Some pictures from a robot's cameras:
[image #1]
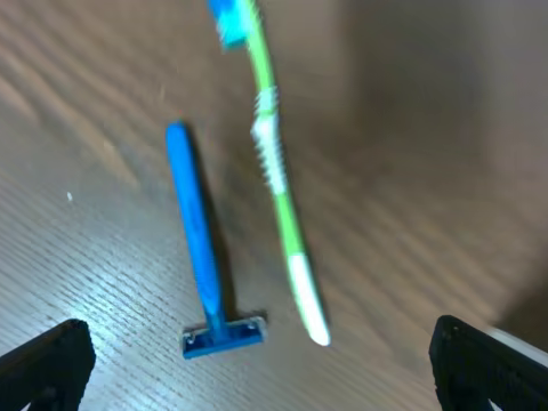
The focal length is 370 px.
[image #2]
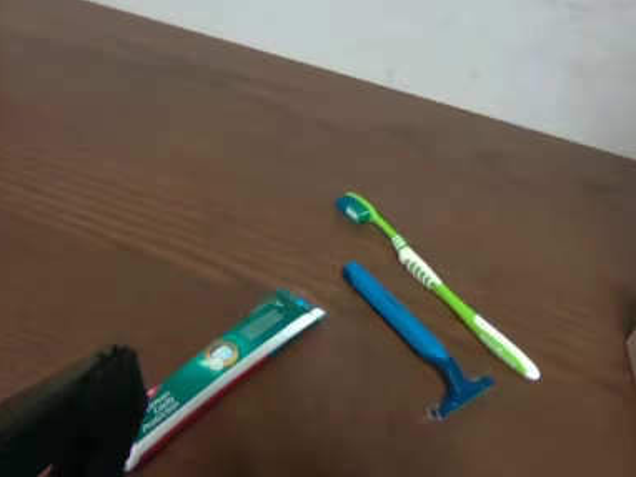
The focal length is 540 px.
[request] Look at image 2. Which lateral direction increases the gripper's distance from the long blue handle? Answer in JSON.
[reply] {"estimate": "left"}
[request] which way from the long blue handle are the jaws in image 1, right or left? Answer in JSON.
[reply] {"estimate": "right"}
